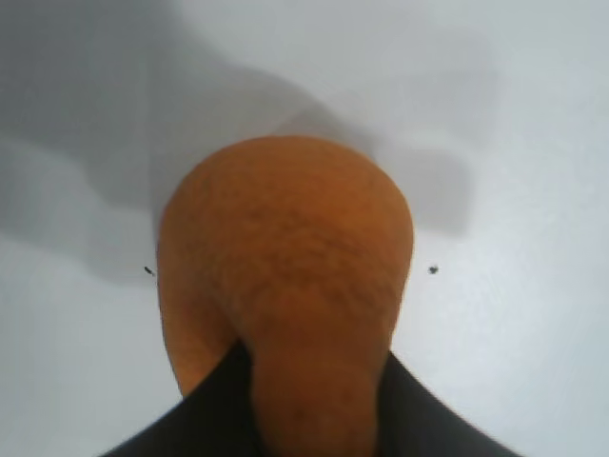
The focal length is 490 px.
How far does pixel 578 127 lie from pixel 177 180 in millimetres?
117

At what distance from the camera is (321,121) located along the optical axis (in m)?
0.14

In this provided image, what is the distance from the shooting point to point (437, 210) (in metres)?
0.15

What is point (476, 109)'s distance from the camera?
141mm

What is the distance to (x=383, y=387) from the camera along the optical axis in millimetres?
84

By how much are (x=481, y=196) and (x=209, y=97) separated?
0.09 metres

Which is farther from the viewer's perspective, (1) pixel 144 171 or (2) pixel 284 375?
(1) pixel 144 171

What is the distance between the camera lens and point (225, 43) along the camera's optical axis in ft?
0.45

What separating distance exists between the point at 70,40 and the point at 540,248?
0.491ft

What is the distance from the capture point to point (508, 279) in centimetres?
15.3

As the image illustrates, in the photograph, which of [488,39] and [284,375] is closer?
[284,375]

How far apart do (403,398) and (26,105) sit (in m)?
0.13

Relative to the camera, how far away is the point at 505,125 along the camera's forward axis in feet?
0.46

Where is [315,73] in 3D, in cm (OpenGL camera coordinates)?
(0.2, 4.1, -13.9)

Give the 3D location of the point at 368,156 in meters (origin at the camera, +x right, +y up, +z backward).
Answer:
(0.018, 0.018, -0.144)

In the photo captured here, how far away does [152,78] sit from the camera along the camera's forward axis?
0.14m

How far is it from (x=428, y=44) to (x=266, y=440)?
0.361 ft

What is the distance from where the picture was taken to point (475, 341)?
15.9 cm

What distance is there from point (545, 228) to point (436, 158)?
0.132 ft

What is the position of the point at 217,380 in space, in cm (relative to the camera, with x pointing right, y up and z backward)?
(-1.6, -2.8, -8.5)
